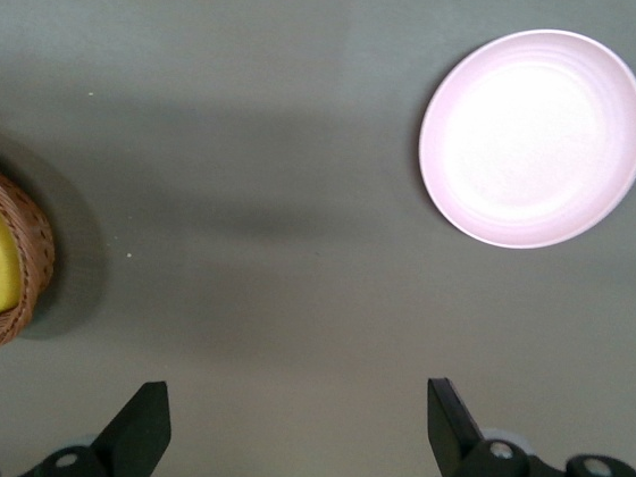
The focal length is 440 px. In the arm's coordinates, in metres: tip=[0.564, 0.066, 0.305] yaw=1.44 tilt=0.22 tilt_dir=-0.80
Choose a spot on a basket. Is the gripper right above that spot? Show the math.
Basket: pixel (27, 223)
Where the gripper would land: (353, 202)
Error right in the image ≈ -0.348 m
Error up in the image ≈ -0.018 m
Image right, in the arm's axes = (cos(yaw), sin(yaw)) = (cos(1.44), sin(1.44)) = (0.130, 0.991)
Image up, in the arm's axes = (-sin(yaw), cos(yaw)) = (-0.991, 0.130)
Move = error right × image right + error up × image up = -0.348 × (0.130, 0.991) + (-0.018) × (-0.991, 0.130) = (-0.027, -0.347) m
Target = tip + move = (0.564, 0.066) + (-0.027, -0.347) = (0.537, -0.281) m
Length of the move = √((-0.027)² + (-0.347)²) = 0.348 m
Lined up (within 0.02 m)? 0.348 ≥ 0.02, so no
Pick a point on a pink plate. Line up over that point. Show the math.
Pink plate: pixel (535, 128)
Where the gripper would land: (353, 202)
Error right in the image ≈ 0.170 m
Error up in the image ≈ 0.074 m
Image right, in the arm's axes = (cos(yaw), sin(yaw)) = (cos(1.44), sin(1.44)) = (0.130, 0.991)
Image up, in the arm's axes = (-sin(yaw), cos(yaw)) = (-0.991, 0.130)
Move = error right × image right + error up × image up = 0.170 × (0.130, 0.991) + 0.074 × (-0.991, 0.130) = (-0.051, 0.178) m
Target = tip + move = (0.564, 0.066) + (-0.051, 0.178) = (0.513, 0.244) m
Length of the move = √((-0.051)² + 0.178²) = 0.185 m
Lined up before the move (within 0.02 m)? 0.185 ≥ 0.02, so no
